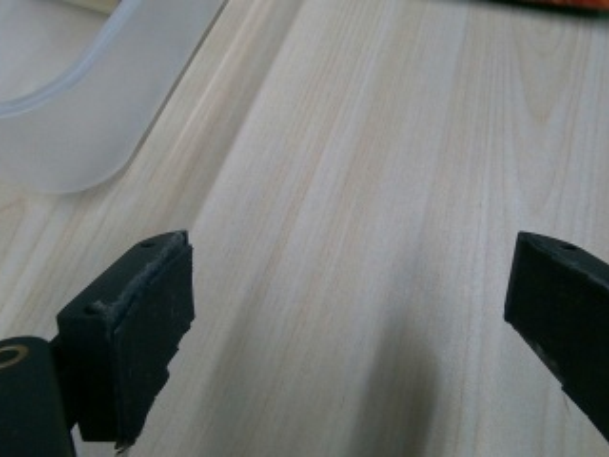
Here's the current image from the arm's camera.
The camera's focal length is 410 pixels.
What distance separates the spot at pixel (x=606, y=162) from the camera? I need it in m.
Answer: 0.156
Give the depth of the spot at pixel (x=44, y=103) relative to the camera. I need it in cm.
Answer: 9.2
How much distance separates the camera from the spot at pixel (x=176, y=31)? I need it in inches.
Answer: 5.4
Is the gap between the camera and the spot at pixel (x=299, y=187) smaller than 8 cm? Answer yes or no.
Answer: No.
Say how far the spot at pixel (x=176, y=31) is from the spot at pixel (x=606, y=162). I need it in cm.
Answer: 16.5
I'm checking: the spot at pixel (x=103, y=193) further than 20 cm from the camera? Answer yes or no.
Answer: No.
